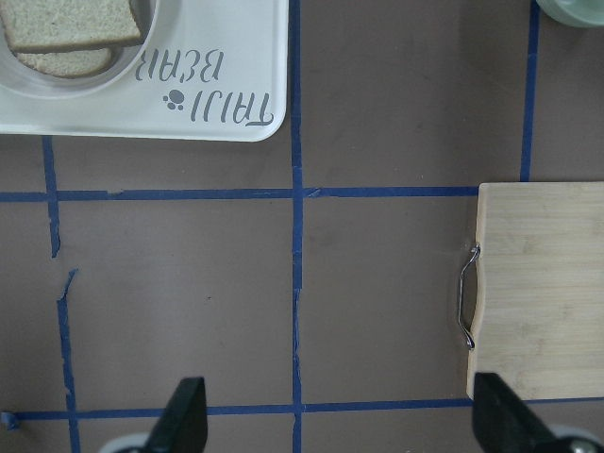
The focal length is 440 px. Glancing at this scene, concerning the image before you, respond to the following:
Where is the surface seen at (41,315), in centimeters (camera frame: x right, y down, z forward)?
(-27.5, 9.5, 44.8)

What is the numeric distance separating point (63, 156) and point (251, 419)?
339mm

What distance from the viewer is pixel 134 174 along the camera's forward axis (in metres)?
0.435

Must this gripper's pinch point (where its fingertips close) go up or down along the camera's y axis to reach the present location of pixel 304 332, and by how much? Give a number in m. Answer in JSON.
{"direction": "down", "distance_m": 0.057}

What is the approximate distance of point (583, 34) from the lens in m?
0.435

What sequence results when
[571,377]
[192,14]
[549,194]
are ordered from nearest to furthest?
[192,14], [549,194], [571,377]

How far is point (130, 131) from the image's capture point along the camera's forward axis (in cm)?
42.7

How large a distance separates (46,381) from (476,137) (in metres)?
0.516

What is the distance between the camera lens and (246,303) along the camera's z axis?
18.16 inches

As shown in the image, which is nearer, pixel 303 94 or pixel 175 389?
pixel 303 94

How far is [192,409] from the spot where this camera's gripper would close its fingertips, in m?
0.055

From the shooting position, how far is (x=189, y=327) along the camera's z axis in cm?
46.1

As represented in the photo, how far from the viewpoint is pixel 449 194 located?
45.4 cm

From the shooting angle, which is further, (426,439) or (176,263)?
(426,439)

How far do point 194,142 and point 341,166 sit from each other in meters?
0.148

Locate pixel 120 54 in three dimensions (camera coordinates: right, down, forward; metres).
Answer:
(-0.174, -0.158, 0.405)

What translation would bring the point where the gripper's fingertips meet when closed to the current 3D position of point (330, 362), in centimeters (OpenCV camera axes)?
(1.5, 9.2, 31.7)

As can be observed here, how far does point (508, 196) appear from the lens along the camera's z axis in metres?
0.443

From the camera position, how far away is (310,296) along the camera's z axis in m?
0.464

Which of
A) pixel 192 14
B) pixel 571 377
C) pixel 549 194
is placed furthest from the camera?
pixel 571 377

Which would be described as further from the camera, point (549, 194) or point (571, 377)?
point (571, 377)

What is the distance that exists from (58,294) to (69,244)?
0.054 m

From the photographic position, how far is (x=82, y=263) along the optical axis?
44.3 centimetres

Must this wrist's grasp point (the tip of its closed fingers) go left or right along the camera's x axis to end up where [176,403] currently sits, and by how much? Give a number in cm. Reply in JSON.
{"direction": "left", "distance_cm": 4.9}

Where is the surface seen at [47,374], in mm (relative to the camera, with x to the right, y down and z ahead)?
(-274, 159, 458)

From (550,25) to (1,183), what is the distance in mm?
567

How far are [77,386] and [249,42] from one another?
0.397 metres
